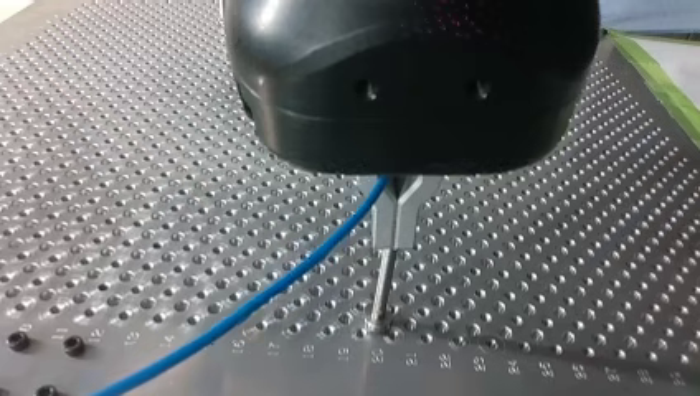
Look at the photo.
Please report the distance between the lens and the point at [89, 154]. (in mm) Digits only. 415
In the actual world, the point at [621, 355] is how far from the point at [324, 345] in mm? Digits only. 183
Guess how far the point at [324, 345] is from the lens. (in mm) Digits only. 293
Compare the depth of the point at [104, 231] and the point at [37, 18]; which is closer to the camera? point at [104, 231]
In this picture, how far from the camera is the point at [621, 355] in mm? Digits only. 310
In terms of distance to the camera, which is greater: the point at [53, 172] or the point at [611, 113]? point at [611, 113]
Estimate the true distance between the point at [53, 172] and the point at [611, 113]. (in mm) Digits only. 558
